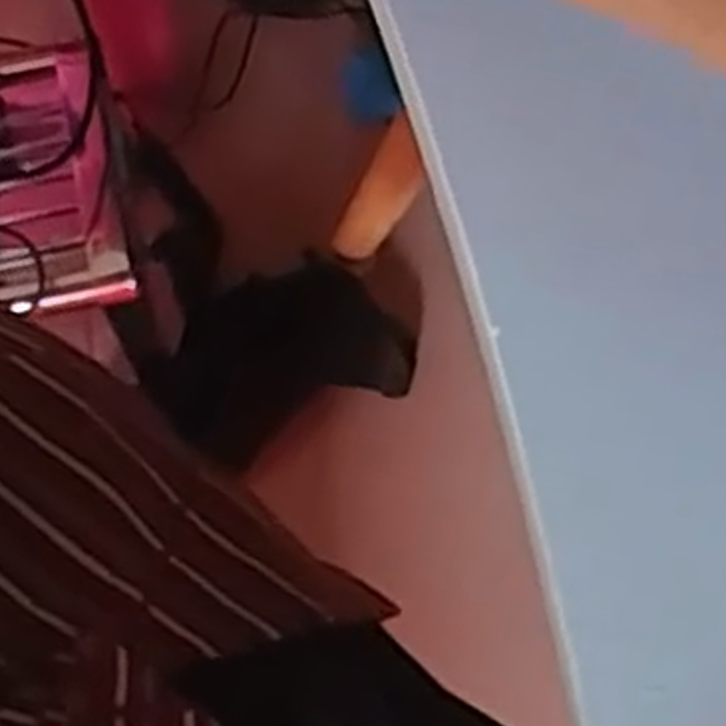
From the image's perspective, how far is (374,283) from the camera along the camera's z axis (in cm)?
102.4

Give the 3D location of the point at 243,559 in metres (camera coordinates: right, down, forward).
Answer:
(-0.037, 0.061, 0.423)

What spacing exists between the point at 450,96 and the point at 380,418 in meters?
0.320

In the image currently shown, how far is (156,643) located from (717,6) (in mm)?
243

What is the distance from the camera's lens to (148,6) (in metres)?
1.082

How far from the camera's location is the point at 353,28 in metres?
1.112

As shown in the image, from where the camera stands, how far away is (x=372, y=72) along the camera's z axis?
1.094 metres

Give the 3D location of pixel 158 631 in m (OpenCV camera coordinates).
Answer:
(-0.059, 0.078, 0.392)

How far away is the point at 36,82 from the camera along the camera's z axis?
918mm

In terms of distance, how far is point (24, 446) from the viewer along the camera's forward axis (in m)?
0.385

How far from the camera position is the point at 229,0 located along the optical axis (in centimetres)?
118.3

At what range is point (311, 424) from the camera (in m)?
1.050

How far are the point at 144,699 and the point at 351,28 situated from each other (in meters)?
0.825

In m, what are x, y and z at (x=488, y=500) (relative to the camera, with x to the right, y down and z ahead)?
(0.094, 0.102, 1.007)

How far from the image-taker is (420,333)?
3.329ft
